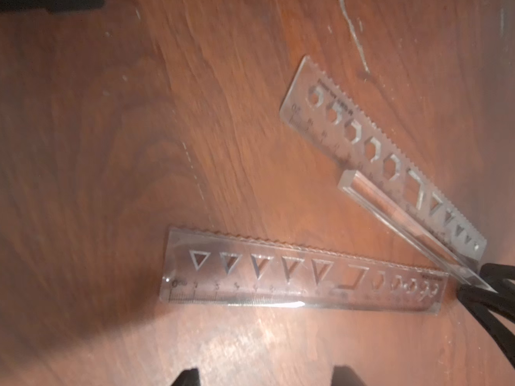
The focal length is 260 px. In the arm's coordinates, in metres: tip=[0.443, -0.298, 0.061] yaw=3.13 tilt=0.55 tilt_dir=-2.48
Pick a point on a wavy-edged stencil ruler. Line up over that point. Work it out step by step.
Wavy-edged stencil ruler: pixel (221, 270)
Spot straight below the gripper: (234, 321)
Error right in the picture ~ -0.006 m
Error up in the picture ~ 0.026 m
Picture right, in the arm's axes = (cos(yaw), sin(yaw)) = (cos(3.13), sin(3.13)) = (-1.000, 0.012)
Picture up, in the arm's axes = (-sin(yaw), cos(yaw)) = (-0.012, -1.000)
Move = error right * picture right + error up * picture up = -0.006 * (-1.000, 0.012) + 0.026 * (-0.012, -1.000) = (0.006, -0.026) m
Goal = tip + move = (0.443, -0.298) + (0.006, -0.026) = (0.449, -0.324) m
Distance to move = sqrt(0.006**2 + (-0.026)**2) = 0.027 m
Lined up to begin with (within 0.02 m)? 0.027 >= 0.02, so no
